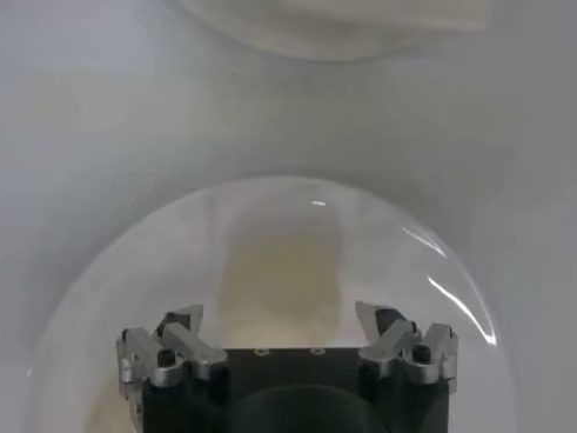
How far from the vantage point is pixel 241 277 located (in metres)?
0.251

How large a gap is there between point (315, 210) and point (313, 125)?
60 millimetres

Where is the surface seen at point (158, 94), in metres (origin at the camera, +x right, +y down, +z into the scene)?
(-0.086, -0.080, 0.250)

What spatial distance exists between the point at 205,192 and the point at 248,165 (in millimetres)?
37

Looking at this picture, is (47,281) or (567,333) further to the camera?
(567,333)

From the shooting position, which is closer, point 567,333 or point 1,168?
point 1,168

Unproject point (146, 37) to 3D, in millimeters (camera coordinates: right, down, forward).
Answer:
(-94, -118, 250)

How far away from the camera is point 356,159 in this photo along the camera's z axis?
0.898 feet

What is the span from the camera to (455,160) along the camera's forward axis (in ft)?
0.943

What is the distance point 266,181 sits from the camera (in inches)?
9.70

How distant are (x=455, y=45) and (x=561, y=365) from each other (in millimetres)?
250

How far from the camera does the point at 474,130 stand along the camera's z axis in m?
0.291

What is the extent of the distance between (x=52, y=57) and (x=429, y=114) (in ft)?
0.846

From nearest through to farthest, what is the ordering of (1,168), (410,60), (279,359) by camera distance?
1. (279,359)
2. (1,168)
3. (410,60)

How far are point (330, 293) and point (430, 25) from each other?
204mm

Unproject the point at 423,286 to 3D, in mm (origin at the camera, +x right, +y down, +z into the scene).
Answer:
(93, 49, 274)

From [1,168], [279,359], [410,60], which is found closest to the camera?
[279,359]

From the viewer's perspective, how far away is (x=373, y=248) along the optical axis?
26.5 centimetres

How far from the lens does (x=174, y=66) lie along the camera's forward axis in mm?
252

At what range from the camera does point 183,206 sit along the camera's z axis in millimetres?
237

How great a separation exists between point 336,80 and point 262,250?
0.420 ft

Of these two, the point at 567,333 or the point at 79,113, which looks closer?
the point at 79,113

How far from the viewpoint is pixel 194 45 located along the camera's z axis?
0.255m
